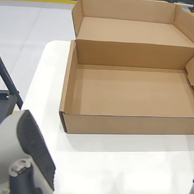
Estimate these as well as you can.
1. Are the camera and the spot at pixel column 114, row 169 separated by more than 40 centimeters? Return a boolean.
False
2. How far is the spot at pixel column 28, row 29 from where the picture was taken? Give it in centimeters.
160.1 centimeters.
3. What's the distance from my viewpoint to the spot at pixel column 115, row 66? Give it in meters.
I'd estimate 0.468 meters.
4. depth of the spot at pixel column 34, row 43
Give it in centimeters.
147.8 centimeters, roughly.
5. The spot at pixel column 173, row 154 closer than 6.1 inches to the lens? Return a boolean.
False
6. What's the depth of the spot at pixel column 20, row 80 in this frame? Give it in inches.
47.7 inches, roughly.
